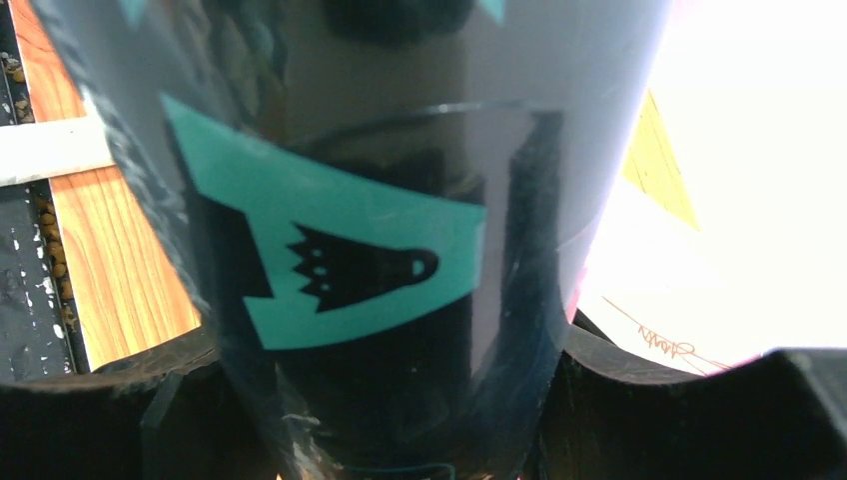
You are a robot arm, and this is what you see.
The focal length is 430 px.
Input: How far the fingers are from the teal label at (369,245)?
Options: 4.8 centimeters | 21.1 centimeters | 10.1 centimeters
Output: 10.1 centimeters
